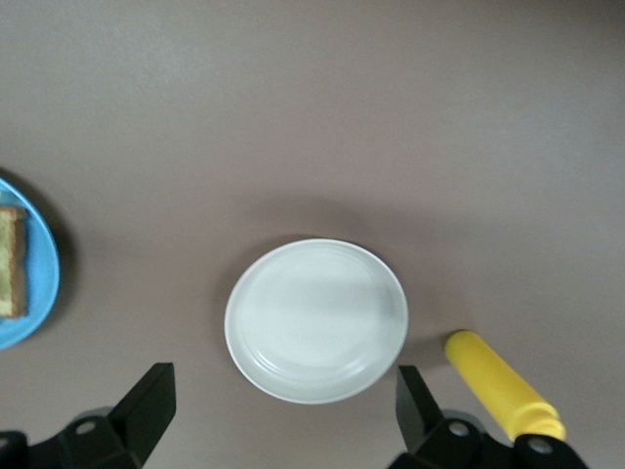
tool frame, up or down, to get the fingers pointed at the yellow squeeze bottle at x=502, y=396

down

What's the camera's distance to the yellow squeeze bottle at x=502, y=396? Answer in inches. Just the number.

14.1

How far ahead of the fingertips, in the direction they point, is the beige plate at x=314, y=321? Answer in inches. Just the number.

10.2

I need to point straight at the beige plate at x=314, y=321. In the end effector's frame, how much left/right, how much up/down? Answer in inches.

right: 0.5, down: 2.7

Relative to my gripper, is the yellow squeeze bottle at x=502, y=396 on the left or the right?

right

